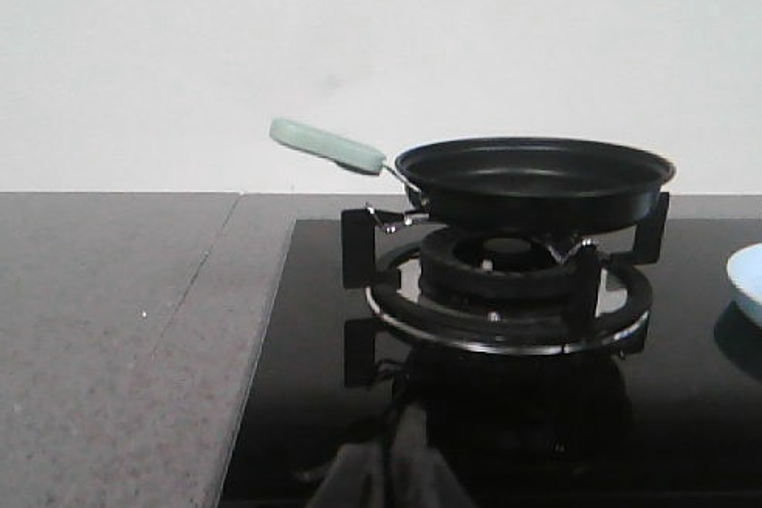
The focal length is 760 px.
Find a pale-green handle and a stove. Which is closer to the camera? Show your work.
Pale-green handle: pixel (360, 157), depth ≈ 40.9 cm
Stove: pixel (584, 462), depth ≈ 32.6 cm
Depths: 32.6 < 40.9
Closer: stove
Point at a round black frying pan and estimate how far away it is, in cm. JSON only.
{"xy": [618, 175], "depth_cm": 49.3}
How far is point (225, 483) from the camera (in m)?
0.312
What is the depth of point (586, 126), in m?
0.722
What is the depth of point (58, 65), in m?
0.678
